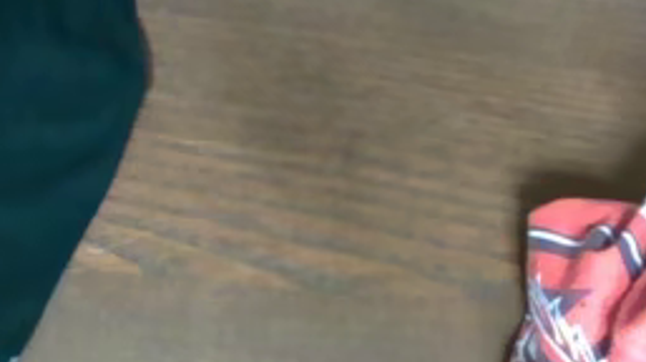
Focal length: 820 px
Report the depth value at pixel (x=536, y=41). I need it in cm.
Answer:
45.7 centimeters
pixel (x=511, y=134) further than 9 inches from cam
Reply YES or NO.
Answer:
YES
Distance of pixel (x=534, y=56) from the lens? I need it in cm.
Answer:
45.4 centimeters
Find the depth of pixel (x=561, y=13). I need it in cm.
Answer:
46.2 centimeters
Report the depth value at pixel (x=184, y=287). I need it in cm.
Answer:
41.0 centimeters
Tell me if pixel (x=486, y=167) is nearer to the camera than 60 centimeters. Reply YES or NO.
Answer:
YES
